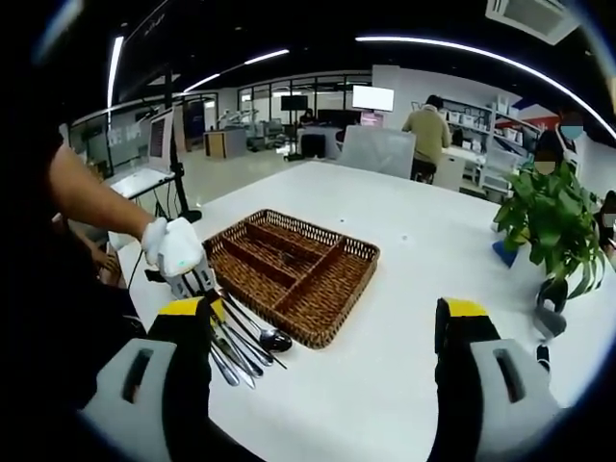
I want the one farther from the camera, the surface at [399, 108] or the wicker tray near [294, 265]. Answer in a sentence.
Between the wicker tray near [294, 265] and the surface at [399, 108], the one that lies farther from the camera is the surface at [399, 108].
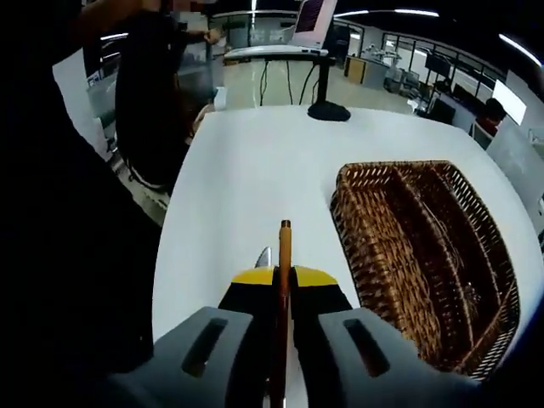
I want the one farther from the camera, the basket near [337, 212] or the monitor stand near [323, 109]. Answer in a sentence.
Between the monitor stand near [323, 109] and the basket near [337, 212], the one that lies farther from the camera is the monitor stand.
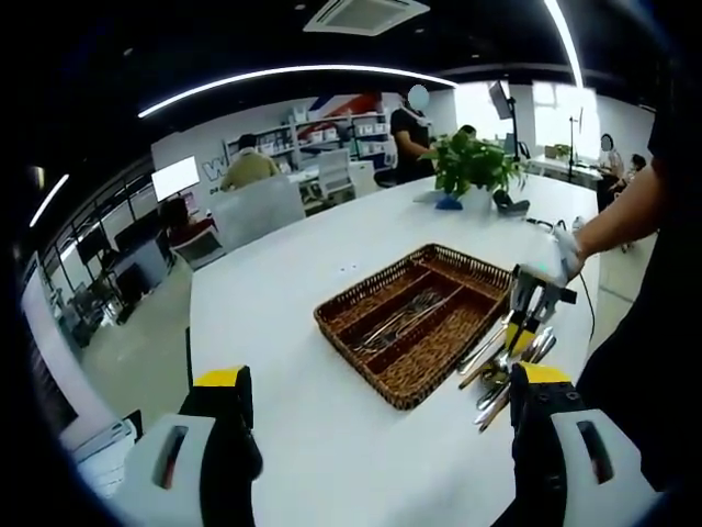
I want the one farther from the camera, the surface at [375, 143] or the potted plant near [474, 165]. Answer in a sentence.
Between the potted plant near [474, 165] and the surface at [375, 143], the one that lies farther from the camera is the surface at [375, 143].
